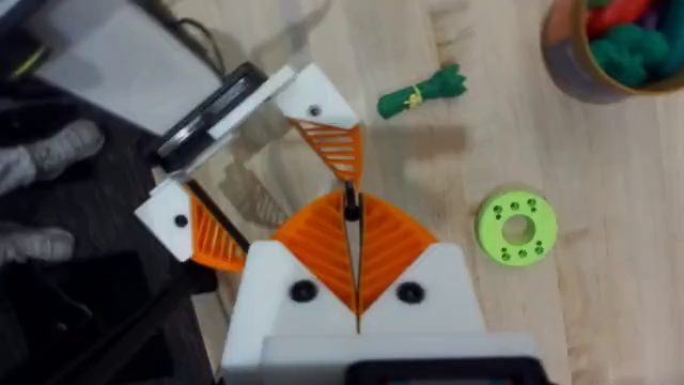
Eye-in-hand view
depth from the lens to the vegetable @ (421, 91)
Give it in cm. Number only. 42.5
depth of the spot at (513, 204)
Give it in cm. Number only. 45.0
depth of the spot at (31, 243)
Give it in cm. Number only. 124.2
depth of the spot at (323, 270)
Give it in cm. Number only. 15.8
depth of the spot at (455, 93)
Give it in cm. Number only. 42.8
